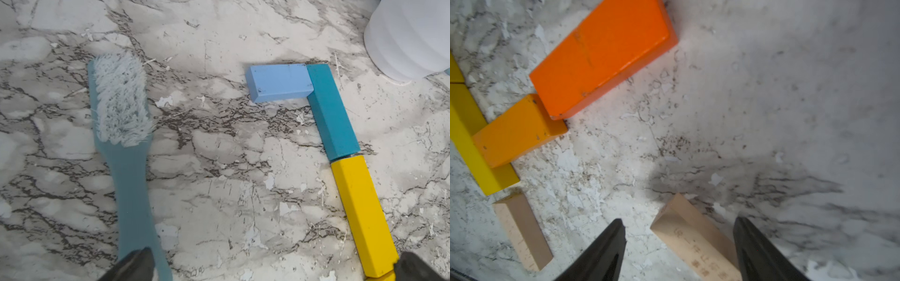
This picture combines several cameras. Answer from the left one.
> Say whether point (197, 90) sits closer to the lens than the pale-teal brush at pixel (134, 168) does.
No
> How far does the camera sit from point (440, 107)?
Around 0.296 m
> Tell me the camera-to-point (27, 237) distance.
Around 0.170 m
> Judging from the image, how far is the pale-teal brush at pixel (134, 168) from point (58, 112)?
Around 0.062 m
